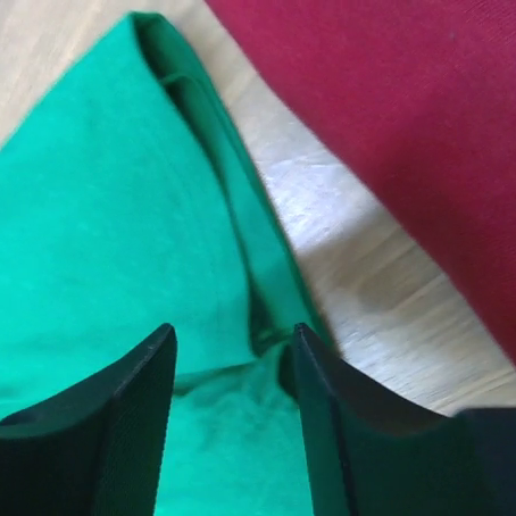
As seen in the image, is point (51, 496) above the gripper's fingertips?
no
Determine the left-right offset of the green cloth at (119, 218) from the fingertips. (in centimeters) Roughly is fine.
left 5 cm
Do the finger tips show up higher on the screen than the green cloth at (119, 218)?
no
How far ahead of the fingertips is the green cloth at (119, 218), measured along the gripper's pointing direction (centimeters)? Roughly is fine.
6 cm
